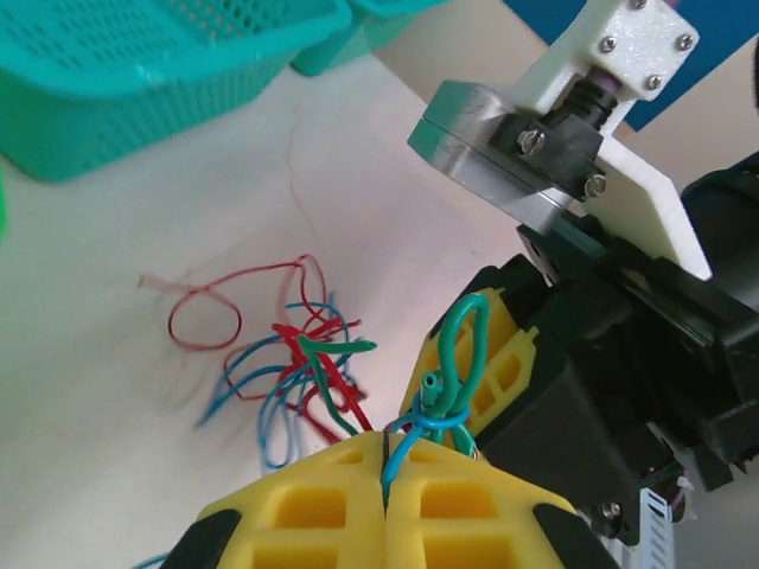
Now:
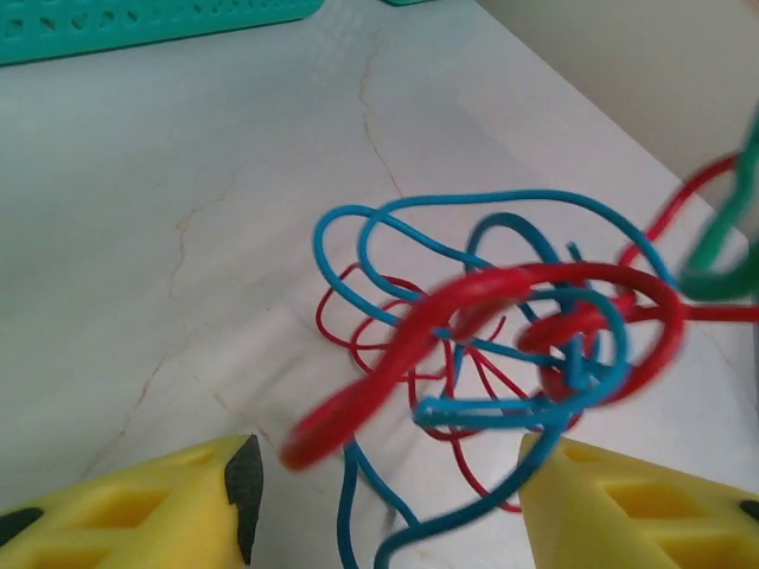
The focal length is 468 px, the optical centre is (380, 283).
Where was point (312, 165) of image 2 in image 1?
[258, 221]
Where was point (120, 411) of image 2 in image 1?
[175, 371]
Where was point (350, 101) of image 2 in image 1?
[280, 168]
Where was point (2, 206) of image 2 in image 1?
[96, 268]
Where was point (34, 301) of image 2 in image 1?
[124, 319]
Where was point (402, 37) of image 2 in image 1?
[316, 105]
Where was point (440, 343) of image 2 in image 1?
[339, 328]
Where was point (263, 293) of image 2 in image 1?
[237, 306]
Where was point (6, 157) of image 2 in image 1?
[90, 238]
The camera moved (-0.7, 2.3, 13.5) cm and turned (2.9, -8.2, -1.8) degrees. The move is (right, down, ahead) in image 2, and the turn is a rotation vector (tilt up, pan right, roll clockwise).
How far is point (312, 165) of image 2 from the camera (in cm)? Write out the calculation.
Same point in image 1: (258, 221)
Lens distortion: small
With the camera's turn undone = (258, 221) rotated by (-2.9, 8.2, 1.8) degrees = (329, 244)
Disparity in y = 244 - 165 = 79 px
Pixels from centre = 244 - 283 = -39 px
Depth = (focal length * move down - pixels from centre * move ahead) / disparity = (468 * 2.3 - (-39) * 13.5) / 79 = (1076.4 - (-526.5)) / 79 = 1602.9 / 79 = 20.3 cm
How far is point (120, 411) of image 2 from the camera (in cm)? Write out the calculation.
Same point in image 1: (175, 371)
Lens distortion: small
With the camera's turn undone = (175, 371) rotated by (-2.9, 8.2, 1.8) degrees = (246, 385)
Disparity in x = 246 - 120 = 126 px
Pixels from centre = 246 - 380 = -134 px
Depth = (focal length * move right - pixels from centre * move ahead) / disparity = (468 * (-0.7) - (-134) * 13.5) / 126 = (-327.6 - (-1809)) / 126 = 1481.4 / 126 = 11.8 cm
